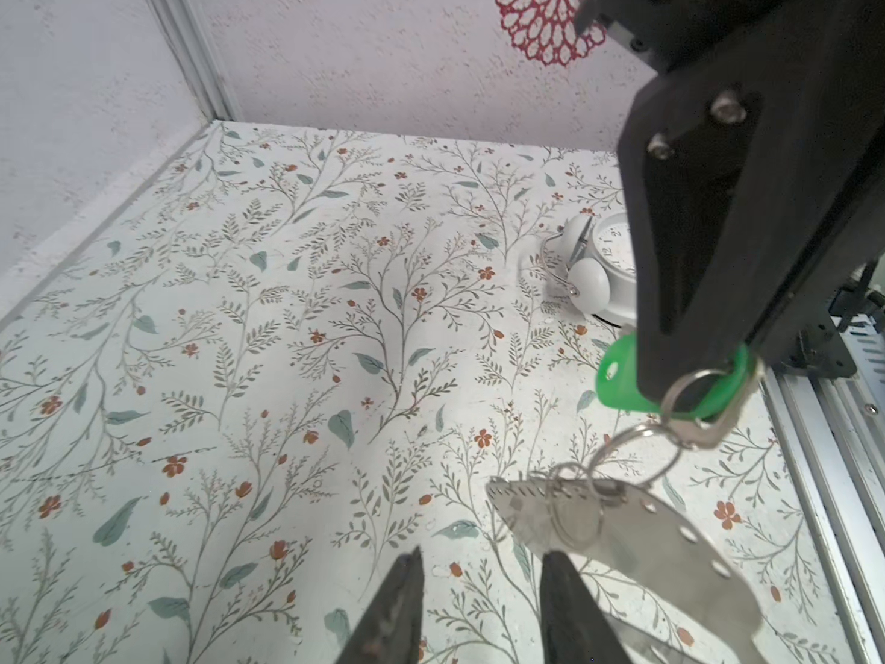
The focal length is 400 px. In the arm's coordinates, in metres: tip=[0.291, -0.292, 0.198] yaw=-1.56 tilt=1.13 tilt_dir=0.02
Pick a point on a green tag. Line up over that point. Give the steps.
Green tag: at (618, 394)
Going straight down, the gripper lands at: (480, 642)
Gap right in the picture: about 0.040 m
Gap up in the picture: about 0.042 m
Picture right, in the arm's axes = (cos(yaw), sin(yaw)) = (cos(-1.56), sin(-1.56)) = (0.011, -1.000)
Picture up, in the arm's axes = (-sin(yaw), cos(yaw)) = (1.000, 0.011)
Move = gap right * picture right + gap up * picture up = 0.040 * (0.011, -1.000) + 0.042 * (1.000, 0.011) = (0.042, -0.040) m
New position = tip + move = (0.291, -0.292) + (0.042, -0.040) = (0.333, -0.332) m
Length of the move = sqrt(0.042^2 + (-0.040)^2) = 0.058 m
Already lined up (within 0.02 m)? 0.058 >= 0.02, so no
